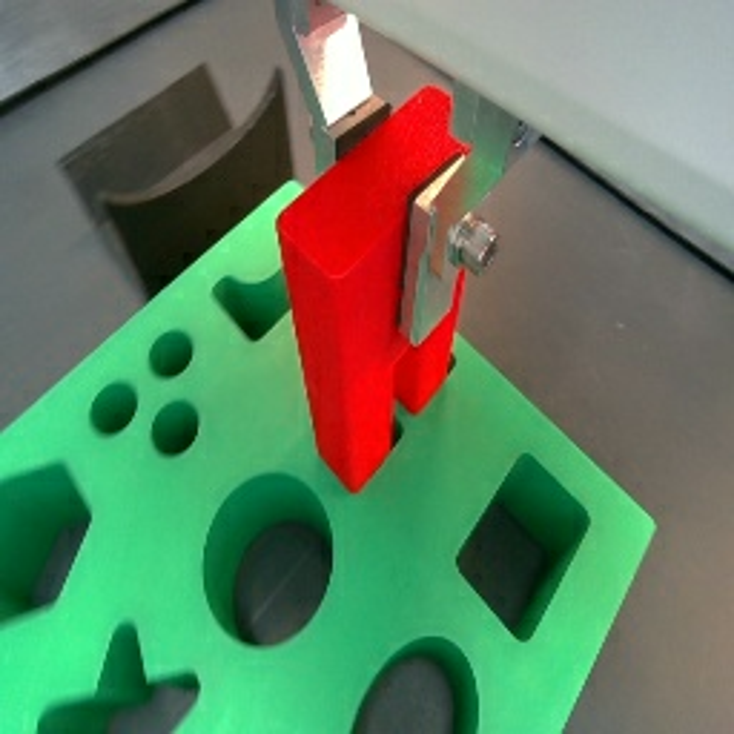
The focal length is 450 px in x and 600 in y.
Distance of the spot at pixel (93, 216) from the lens?
[a] 20 centimeters
[b] 30 centimeters
Answer: b
Who is nearer to the camera, the spot at pixel (706, 397) or the spot at pixel (41, 494)?
[a] the spot at pixel (706, 397)
[b] the spot at pixel (41, 494)
Answer: b
Estimate the distance between the camera and the spot at pixel (385, 655).
[a] 5 centimeters
[b] 8 centimeters
[c] 16 centimeters
[d] 11 centimeters
Answer: c
Looking at this photo, would you say the spot at pixel (554, 38) is nearer to the camera than the spot at pixel (32, 692)?
[a] Yes
[b] No
Answer: a
Let me check the distance from the spot at pixel (554, 38) to the spot at pixel (41, 494).
[a] 77 centimeters
[b] 24 centimeters
[c] 52 centimeters
[d] 35 centimeters
Answer: b
The spot at pixel (236, 167) — depth?
[a] 43 centimeters
[b] 28 centimeters
Answer: b
Using depth, how far is the spot at pixel (706, 397) from the spot at pixel (236, 167)?
[a] 52 centimeters
[b] 30 centimeters
Answer: b
